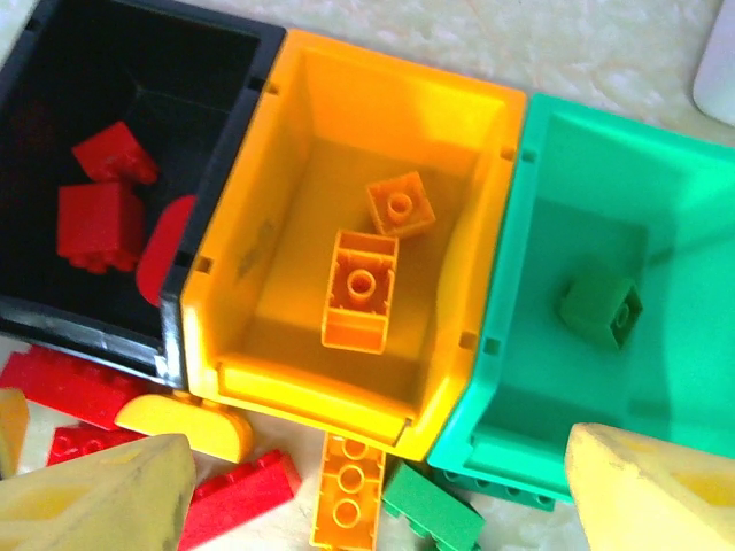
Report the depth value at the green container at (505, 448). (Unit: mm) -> Approx. 208mm.
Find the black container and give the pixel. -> (172, 310)
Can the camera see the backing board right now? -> No.
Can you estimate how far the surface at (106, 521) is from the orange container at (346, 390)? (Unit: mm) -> Approx. 154mm.
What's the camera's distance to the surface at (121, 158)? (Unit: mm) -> Approx. 247mm.
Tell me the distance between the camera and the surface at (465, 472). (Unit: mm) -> Approx. 214mm.
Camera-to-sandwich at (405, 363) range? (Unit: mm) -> There isn't a sandwich in this view.
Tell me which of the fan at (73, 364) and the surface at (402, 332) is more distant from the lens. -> The camera can't see the fan from here.
